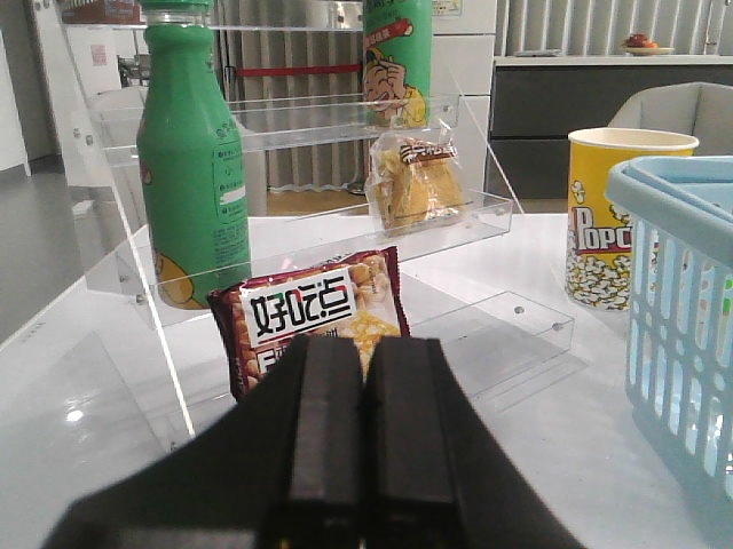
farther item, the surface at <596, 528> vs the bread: The bread
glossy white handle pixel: Not found
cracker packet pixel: <310, 321>
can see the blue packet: No
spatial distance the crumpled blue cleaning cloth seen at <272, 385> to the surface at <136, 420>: No crumpled blue cleaning cloth in view
